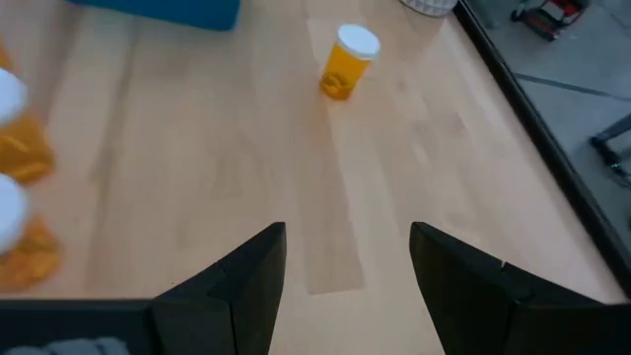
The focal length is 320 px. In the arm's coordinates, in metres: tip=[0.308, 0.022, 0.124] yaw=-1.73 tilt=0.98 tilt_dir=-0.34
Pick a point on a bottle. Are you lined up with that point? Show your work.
Bottle: pixel (30, 247)
Where the gripper would land if lowered straight down: (278, 314)
Gap right in the picture ≈ -0.150 m
Gap up in the picture ≈ 0.022 m
Picture right, in the arm's axes = (cos(yaw), sin(yaw)) = (cos(-1.73), sin(-1.73)) = (-0.159, -0.987)
Picture up, in the arm's axes = (-sin(yaw), cos(yaw)) = (0.987, -0.159)
Move = gap right · picture right + gap up · picture up = -0.150 · (-0.159, -0.987) + 0.022 · (0.987, -0.159) = (0.046, 0.145) m
New position = tip + move = (0.308, 0.022) + (0.046, 0.145) = (0.354, 0.167) m
Distance to move = √(0.046² + 0.145²) = 0.152 m
Lined up (within 0.02 m)? 0.152 ≥ 0.02, so no
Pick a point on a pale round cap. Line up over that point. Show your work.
Pale round cap: pixel (14, 94)
Where the gripper would land if lowered straight down: (278, 314)
Gap right in the picture ≈ -0.166 m
Gap up in the picture ≈ 0.090 m
Picture right, in the arm's axes = (cos(yaw), sin(yaw)) = (cos(-1.73), sin(-1.73)) = (-0.159, -0.987)
Picture up, in the arm's axes = (-sin(yaw), cos(yaw)) = (0.987, -0.159)
Move = gap right · picture right + gap up · picture up = -0.166 · (-0.159, -0.987) + 0.090 · (0.987, -0.159) = (0.115, 0.150) m
New position = tip + move = (0.308, 0.022) + (0.115, 0.150) = (0.423, 0.172) m
Distance to move = √(0.115² + 0.150²) = 0.189 m
Lined up before the move (within 0.02 m)? 0.189 ≥ 0.02, so no
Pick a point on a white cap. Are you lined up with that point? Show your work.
White cap: pixel (358, 39)
Where the gripper would land if lowered straight down: (278, 314)
Gap right in the picture ≈ 0.047 m
Gap up in the picture ≈ 0.238 m
Picture right, in the arm's axes = (cos(yaw), sin(yaw)) = (cos(-1.73), sin(-1.73)) = (-0.159, -0.987)
Picture up, in the arm's axes = (-sin(yaw), cos(yaw)) = (0.987, -0.159)
Move = gap right · picture right + gap up · picture up = 0.047 · (-0.159, -0.987) + 0.238 · (0.987, -0.159) = (0.227, -0.084) m
New position = tip + move = (0.308, 0.022) + (0.227, -0.084) = (0.535, -0.062) m
Distance to move = √(0.227² + (-0.084)²) = 0.242 m
Lined up (within 0.02 m)? 0.242 ≥ 0.02, so no
